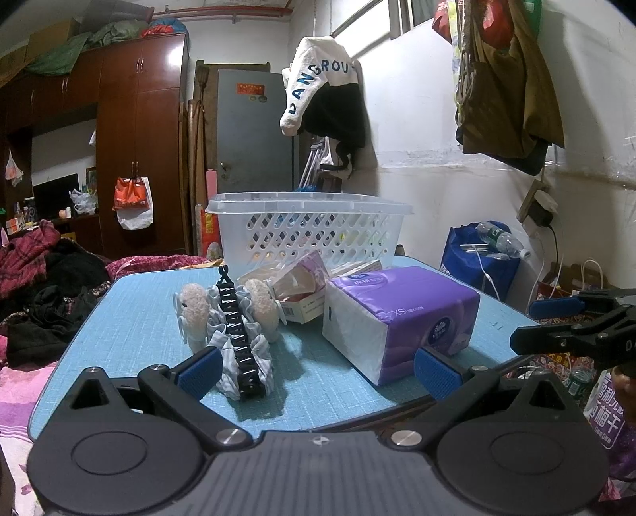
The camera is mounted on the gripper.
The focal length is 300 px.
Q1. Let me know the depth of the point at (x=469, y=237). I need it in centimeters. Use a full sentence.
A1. From where the picture was taken, the point at (x=469, y=237) is about 85.8 cm away.

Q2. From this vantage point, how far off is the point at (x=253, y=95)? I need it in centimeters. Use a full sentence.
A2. The point at (x=253, y=95) is at a depth of 242.0 cm.

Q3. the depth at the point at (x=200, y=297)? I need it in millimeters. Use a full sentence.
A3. The z-distance from the camera to the point at (x=200, y=297) is 243 mm.

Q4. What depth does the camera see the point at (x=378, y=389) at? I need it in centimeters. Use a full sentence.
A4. From the lens, the point at (x=378, y=389) is about 23.0 cm away.

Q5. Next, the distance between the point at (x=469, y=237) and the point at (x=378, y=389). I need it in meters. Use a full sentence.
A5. The real-world distance between the point at (x=469, y=237) and the point at (x=378, y=389) is approximately 0.797 m.

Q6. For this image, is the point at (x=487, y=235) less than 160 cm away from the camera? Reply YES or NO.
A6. YES

